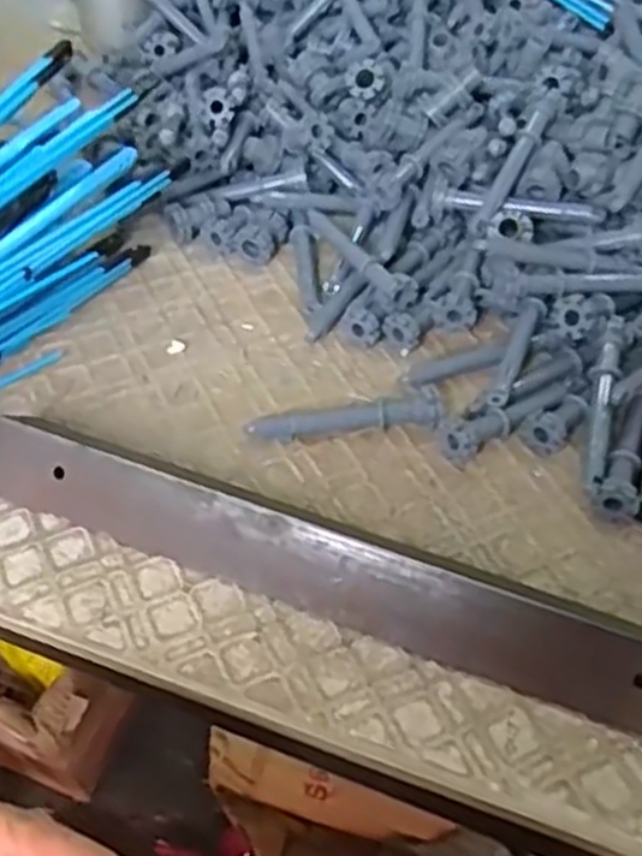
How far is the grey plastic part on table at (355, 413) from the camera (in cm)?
43.7
